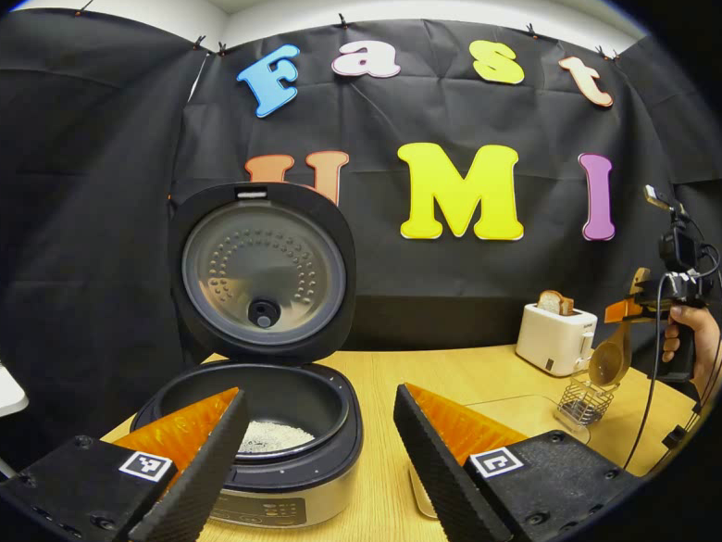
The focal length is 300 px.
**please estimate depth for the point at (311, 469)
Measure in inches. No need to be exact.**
approximately 6in

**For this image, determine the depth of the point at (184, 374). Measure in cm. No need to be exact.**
approximately 25cm

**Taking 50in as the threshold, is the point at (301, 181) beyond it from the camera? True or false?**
false

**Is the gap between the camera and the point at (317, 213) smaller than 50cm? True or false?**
true

